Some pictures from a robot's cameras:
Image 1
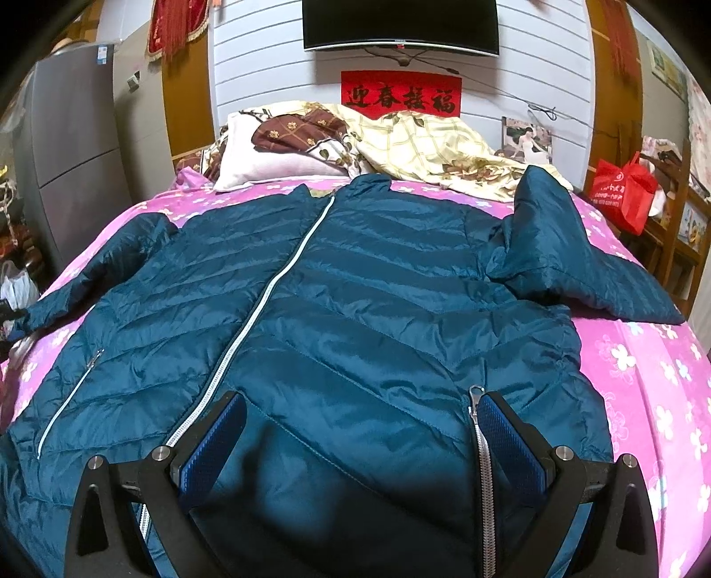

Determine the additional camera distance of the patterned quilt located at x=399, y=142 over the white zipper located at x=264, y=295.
About 56.9 centimetres
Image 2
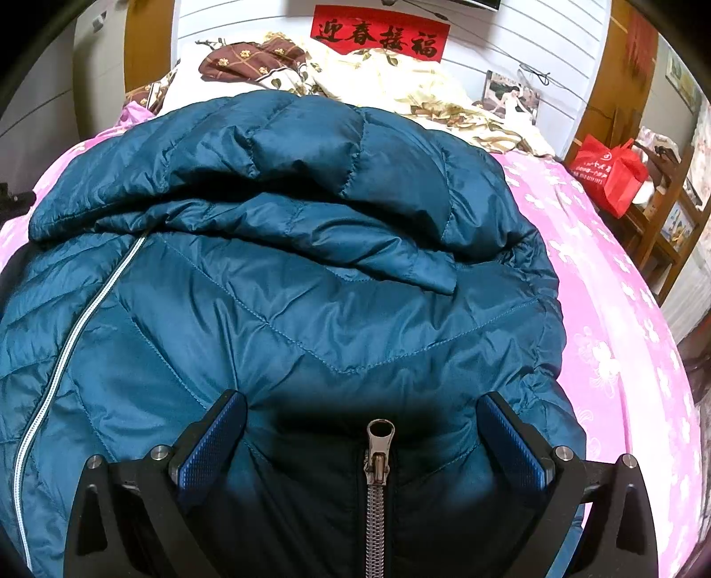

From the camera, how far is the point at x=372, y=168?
About 12.1 centimetres
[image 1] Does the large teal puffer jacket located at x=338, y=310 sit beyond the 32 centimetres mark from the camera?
No
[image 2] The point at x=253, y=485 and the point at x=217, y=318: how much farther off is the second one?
About 3.1 centimetres
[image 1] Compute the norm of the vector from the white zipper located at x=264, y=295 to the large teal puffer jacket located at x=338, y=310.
About 8.1 centimetres
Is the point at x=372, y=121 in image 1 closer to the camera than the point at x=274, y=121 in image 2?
No
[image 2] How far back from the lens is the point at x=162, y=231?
About 14.1 centimetres
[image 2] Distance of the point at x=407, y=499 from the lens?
About 8.1 centimetres
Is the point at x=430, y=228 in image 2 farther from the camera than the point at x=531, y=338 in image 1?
No
